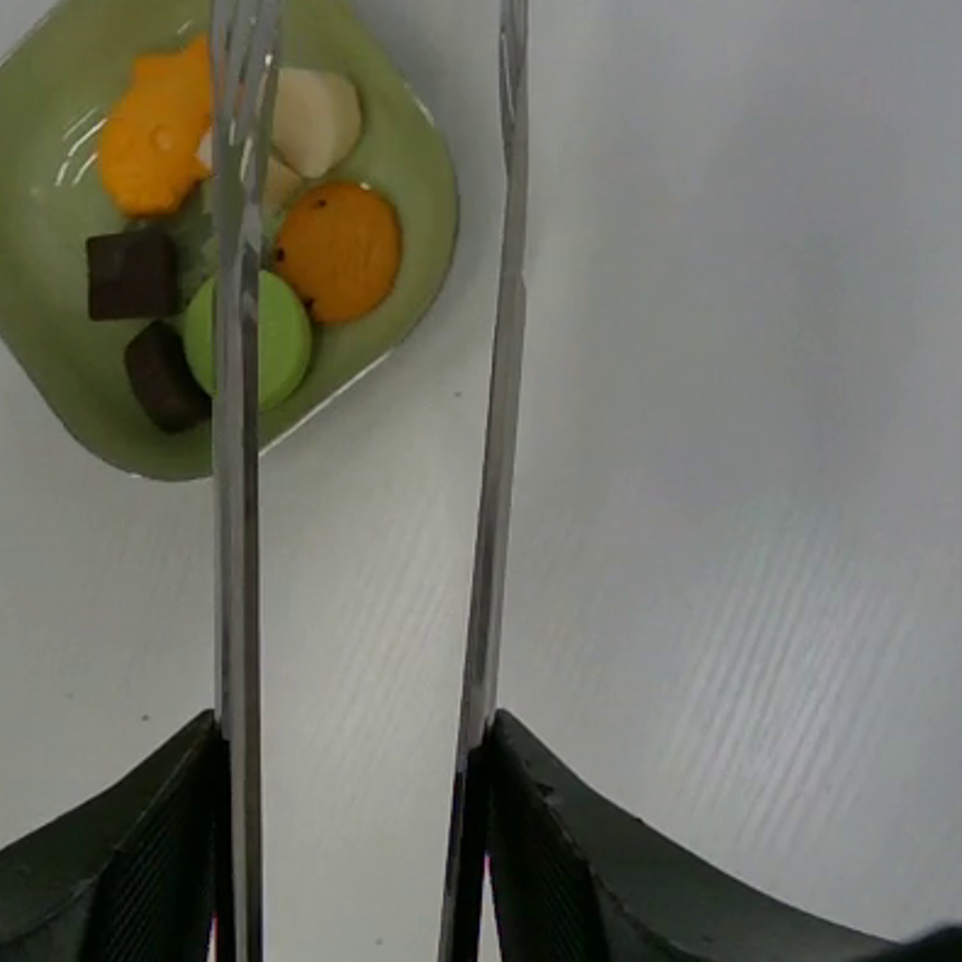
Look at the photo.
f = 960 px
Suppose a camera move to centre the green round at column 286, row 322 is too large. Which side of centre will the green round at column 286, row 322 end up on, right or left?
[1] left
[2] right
[2] right
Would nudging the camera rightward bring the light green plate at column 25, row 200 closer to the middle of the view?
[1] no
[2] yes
[1] no
